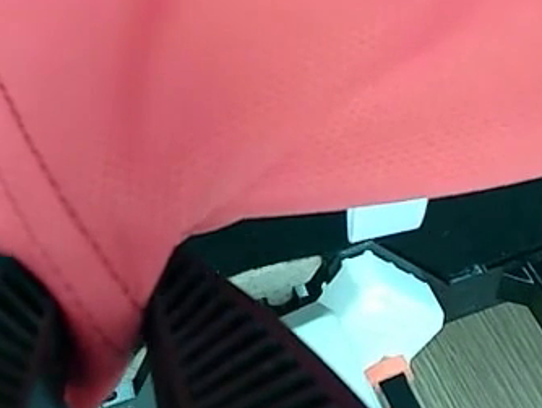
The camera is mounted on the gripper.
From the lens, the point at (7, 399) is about 3.6in away.
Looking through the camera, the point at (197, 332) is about 4.2in away.
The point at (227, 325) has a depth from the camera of 4.2in.
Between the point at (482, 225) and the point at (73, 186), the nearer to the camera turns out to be the point at (73, 186).
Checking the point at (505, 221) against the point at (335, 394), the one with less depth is the point at (335, 394).
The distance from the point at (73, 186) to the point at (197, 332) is 1.2in.
